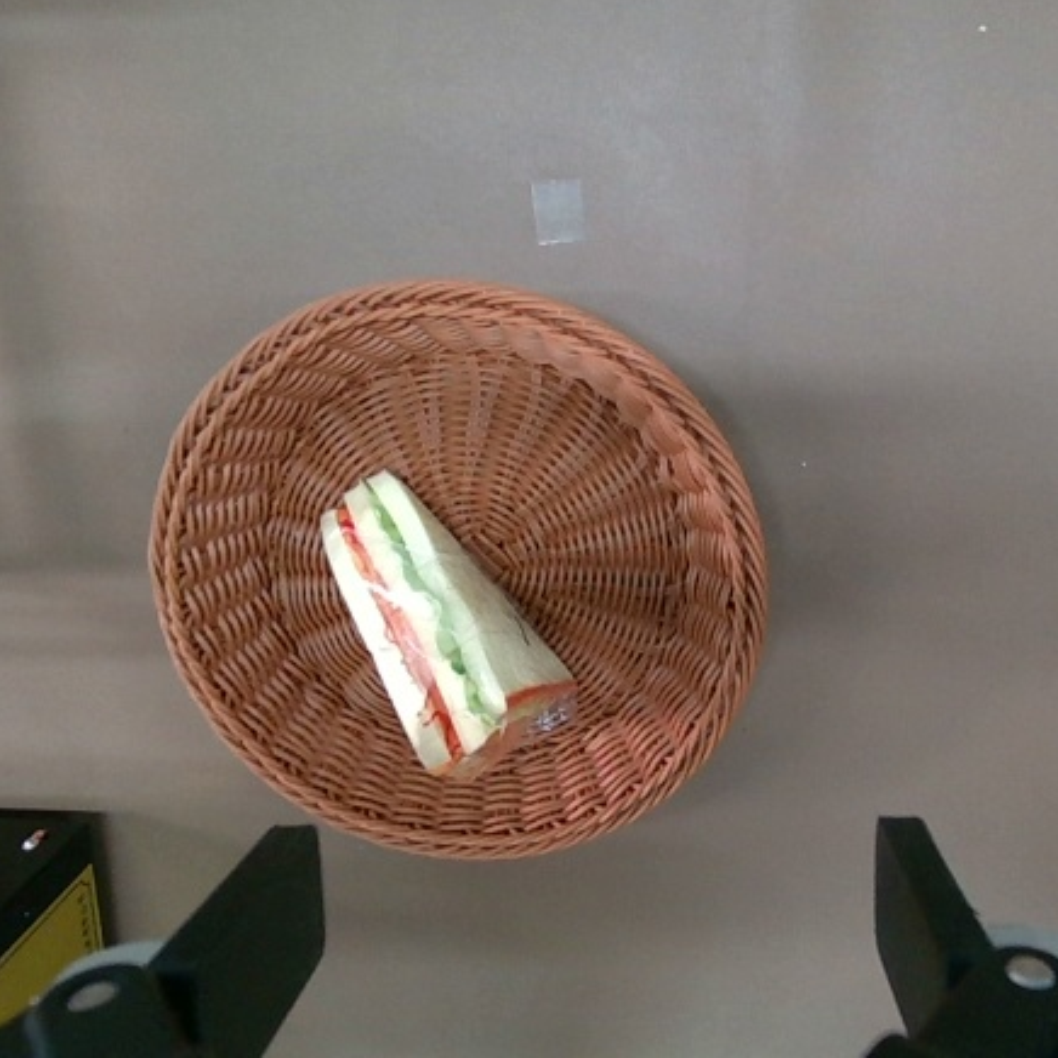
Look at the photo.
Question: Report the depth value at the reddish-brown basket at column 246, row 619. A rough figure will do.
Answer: 49 cm

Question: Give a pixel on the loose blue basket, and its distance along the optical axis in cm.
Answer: not found

